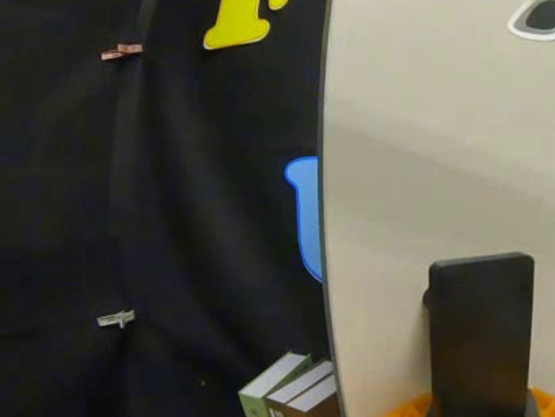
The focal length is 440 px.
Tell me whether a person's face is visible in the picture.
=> No, there is no face.
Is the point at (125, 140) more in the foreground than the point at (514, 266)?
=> No
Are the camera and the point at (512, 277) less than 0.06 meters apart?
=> No
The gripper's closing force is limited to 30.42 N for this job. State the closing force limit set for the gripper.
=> The closing force limit is 30.42 N.
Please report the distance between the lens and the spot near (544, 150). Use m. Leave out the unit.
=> 0.119
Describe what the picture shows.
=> A large pale panel with a curved edge and a black upright object in front of it stand before a dark cloth backdrop with colourful shapes, small clips and some book-like items.
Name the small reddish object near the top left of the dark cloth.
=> It looks like a small clip or clothespin.
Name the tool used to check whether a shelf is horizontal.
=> A spirit level.
